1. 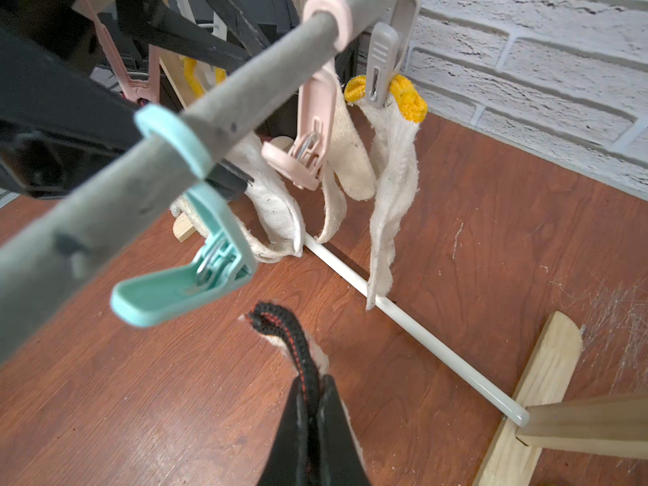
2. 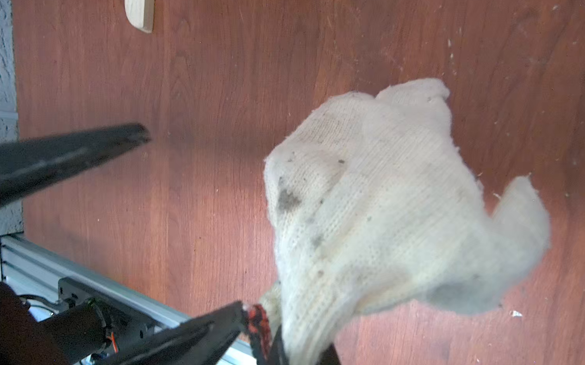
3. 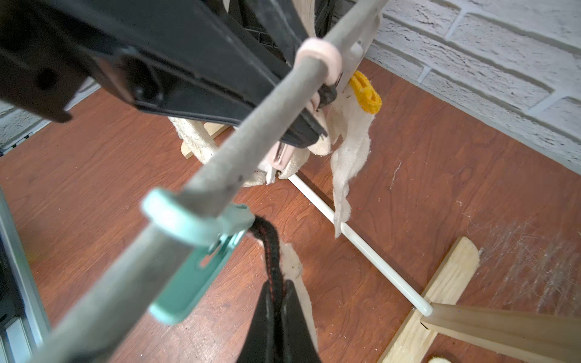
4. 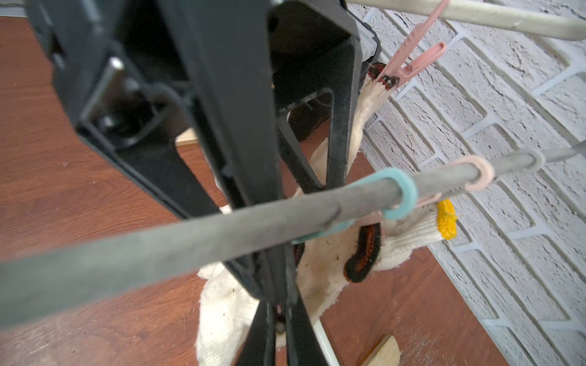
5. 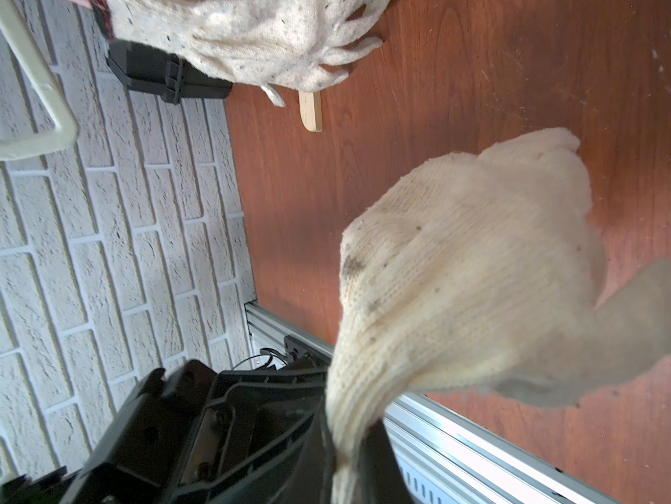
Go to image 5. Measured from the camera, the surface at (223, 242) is 70.0 centimeters away.
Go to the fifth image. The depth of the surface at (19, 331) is 51.1 centimeters.
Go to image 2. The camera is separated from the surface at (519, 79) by 16.0 centimeters.
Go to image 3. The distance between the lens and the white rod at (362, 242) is 28.1 centimeters.
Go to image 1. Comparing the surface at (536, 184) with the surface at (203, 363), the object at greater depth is the surface at (536, 184).
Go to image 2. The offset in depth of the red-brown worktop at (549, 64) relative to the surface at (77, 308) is -21.5 centimeters.
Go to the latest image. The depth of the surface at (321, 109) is 35.8 centimeters.
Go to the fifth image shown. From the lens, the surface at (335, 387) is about 8.4 centimeters away.
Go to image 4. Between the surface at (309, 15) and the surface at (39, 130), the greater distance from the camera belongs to the surface at (39, 130).
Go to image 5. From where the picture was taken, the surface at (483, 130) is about 21.4 centimeters away.
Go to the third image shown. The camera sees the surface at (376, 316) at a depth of 26.4 centimeters.
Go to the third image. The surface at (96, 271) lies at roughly 32.2 centimeters from the camera.
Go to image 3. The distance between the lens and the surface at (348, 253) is 29.4 centimeters.
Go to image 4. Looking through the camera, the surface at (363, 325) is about 31.4 centimeters away.
